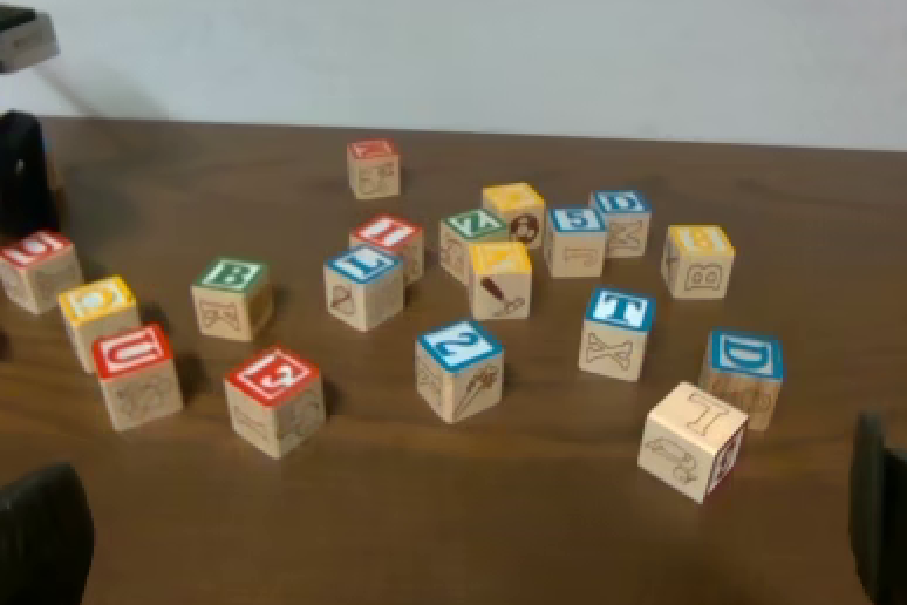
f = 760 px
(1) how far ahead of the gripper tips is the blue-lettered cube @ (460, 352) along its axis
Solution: Approximately 0.213 meters.
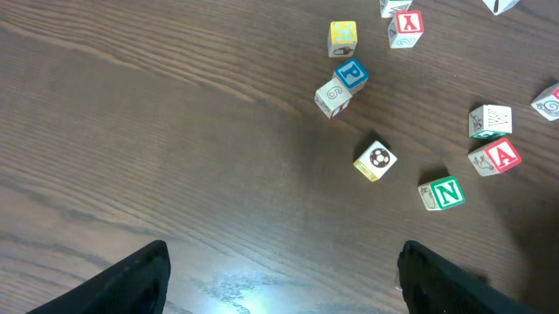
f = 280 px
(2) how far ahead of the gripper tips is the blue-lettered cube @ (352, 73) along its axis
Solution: Approximately 0.263 meters.
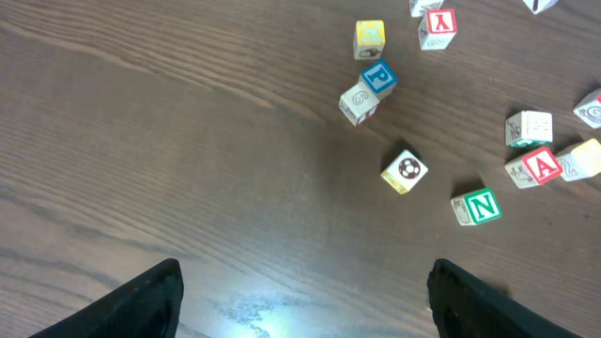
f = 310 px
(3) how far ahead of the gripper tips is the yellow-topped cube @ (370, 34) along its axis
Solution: Approximately 0.292 meters.
